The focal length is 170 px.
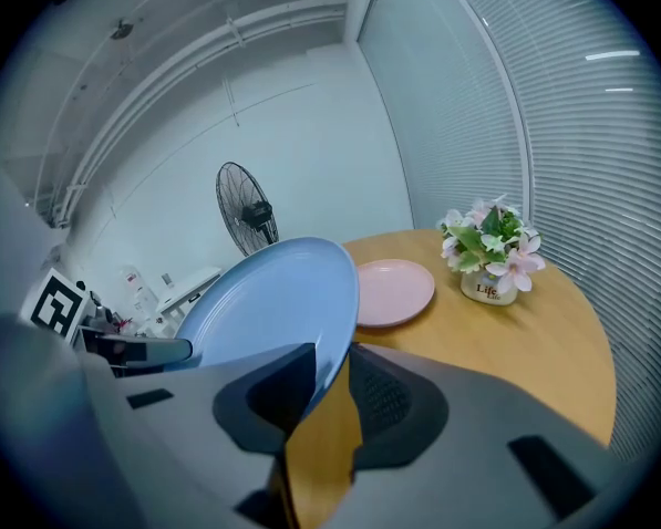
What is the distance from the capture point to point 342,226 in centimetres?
163.8

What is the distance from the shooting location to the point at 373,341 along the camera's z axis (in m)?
0.294

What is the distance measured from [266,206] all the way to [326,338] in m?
1.150

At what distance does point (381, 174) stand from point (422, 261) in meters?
1.237

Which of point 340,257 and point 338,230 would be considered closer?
point 340,257

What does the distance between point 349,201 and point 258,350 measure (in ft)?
5.121

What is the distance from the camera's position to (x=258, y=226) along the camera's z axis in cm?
112.8

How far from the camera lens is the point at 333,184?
147.7 cm

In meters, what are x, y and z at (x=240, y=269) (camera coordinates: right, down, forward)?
(-0.130, 0.007, 0.226)

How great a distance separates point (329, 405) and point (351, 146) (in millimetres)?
1698

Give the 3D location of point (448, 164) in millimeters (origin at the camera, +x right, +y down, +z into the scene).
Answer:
(707, -596, 784)

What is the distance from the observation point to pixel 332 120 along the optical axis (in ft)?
4.046

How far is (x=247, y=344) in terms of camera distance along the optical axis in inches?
6.18

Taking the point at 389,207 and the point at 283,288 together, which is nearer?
the point at 283,288

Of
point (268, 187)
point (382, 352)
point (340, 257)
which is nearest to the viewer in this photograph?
point (382, 352)

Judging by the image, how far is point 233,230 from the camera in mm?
1091

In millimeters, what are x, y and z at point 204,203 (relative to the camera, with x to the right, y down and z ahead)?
(-1400, -678, 1534)

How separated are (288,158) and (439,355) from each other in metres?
1.756

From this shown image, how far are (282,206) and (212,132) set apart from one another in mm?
1166

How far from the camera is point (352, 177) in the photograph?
4.695 feet

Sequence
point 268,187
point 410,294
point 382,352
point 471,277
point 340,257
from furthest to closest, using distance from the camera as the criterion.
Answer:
point 268,187 → point 410,294 → point 471,277 → point 340,257 → point 382,352

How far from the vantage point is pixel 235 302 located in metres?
0.201
